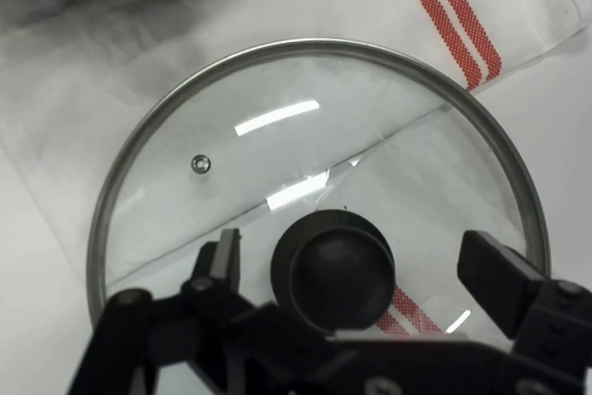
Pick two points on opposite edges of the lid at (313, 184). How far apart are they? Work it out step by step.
Actual size ~ 24.7 cm
Endpoints: (109, 173), (537, 196)
Size in the image = sqrt((537 - 109)**2 + (196 - 173)**2) = 429 px
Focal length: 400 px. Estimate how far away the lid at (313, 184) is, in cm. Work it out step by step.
Depth = focal length * actual size / size in the image = 400 * 24.7 / 429 = 23.0 cm
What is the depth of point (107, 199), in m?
0.227
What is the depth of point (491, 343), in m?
0.240
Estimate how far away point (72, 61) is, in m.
0.231
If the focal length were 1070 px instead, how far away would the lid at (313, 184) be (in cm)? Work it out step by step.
Depth = focal length * actual size / size in the image = 1070 * 24.7 / 429 = 61.6 cm
